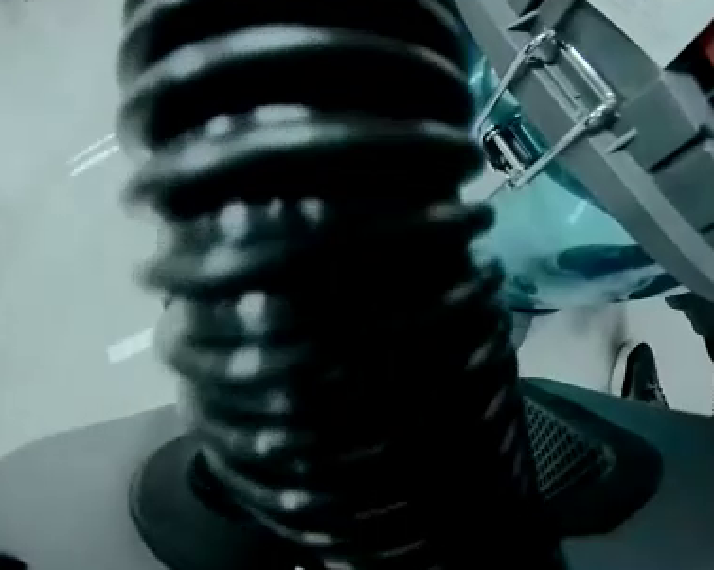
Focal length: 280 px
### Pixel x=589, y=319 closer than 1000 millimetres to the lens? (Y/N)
Y

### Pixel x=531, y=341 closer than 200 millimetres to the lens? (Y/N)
N

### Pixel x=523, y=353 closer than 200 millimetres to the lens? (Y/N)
N

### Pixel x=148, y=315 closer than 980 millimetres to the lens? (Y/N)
Y

